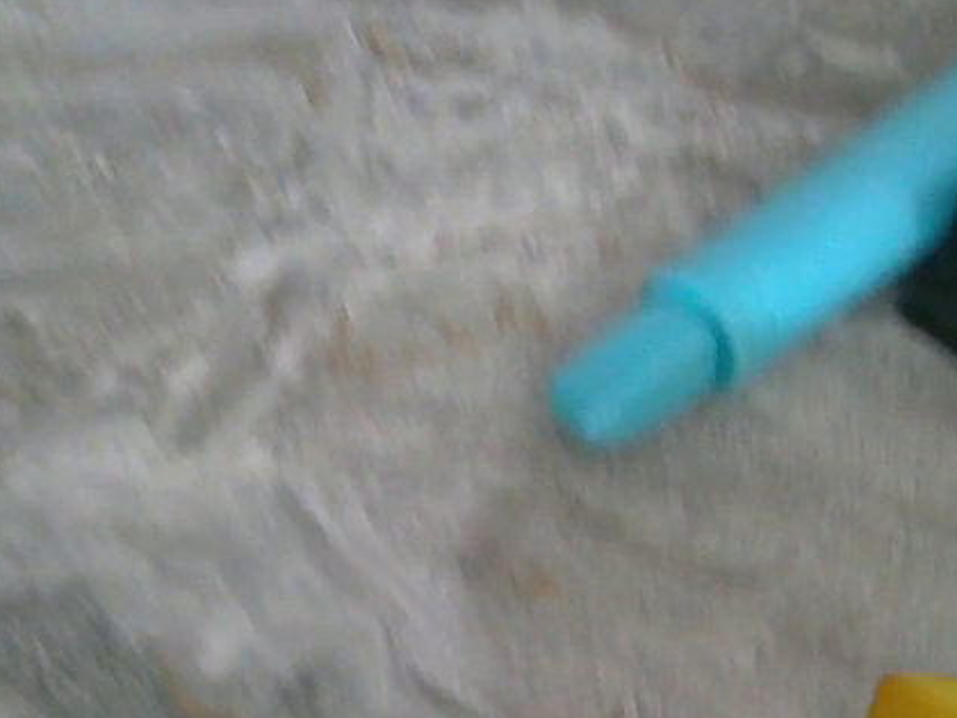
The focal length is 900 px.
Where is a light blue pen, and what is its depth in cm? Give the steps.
Position in the image: (844, 213)
Edge pixels: (822, 162), (904, 272)
Span in pixels = √((904 − 822)² + (272 − 162)²) = 137 px
Actual span ≈ 3.2 cm
Distance from the camera = focal length × actual span / span in pixels = 900 × 3.2 / 137 = 21.0 cm
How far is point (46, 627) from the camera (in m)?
0.19
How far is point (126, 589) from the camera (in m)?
0.20
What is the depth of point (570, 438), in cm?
21.0
